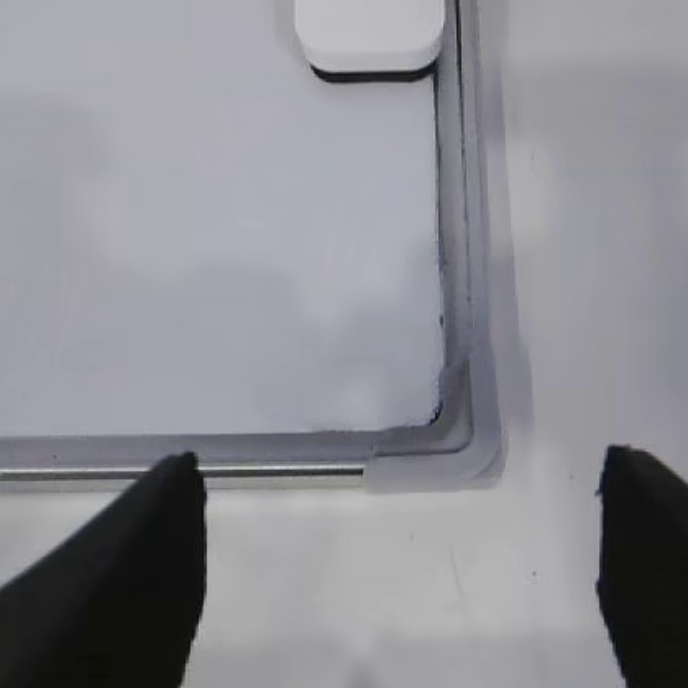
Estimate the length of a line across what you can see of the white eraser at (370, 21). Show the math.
True size ≈ 5.9 cm
Edge pixels: (296, 21), (444, 21)
Size in the image = 444 - 296 = 148 px
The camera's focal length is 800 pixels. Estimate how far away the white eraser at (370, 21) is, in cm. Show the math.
Depth = focal length * true size / size in the image = 800 * 5.9 / 148 = 31.9 cm
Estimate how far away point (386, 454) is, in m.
0.27
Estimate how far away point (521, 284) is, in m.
0.31
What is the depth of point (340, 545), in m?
0.28
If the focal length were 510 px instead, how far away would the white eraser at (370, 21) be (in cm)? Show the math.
Depth = focal length * true size / size in the image = 510 * 5.9 / 148 = 20.3 cm
